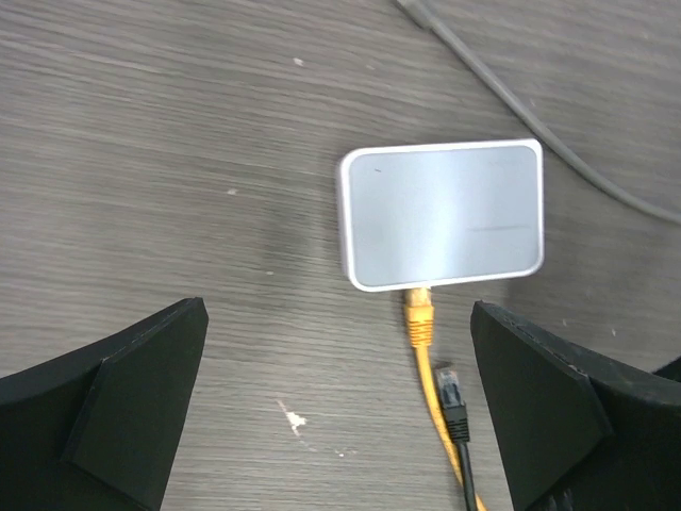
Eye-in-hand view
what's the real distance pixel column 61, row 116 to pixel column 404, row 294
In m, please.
Straight line: 0.192 m.

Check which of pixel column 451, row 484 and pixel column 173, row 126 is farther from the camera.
Pixel column 451, row 484 is the more distant one.

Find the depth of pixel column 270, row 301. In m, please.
I'd say 0.242 m.

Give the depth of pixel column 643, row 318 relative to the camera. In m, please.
Approximately 0.278 m.

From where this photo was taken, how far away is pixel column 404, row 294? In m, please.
Roughly 0.253 m from the viewpoint.

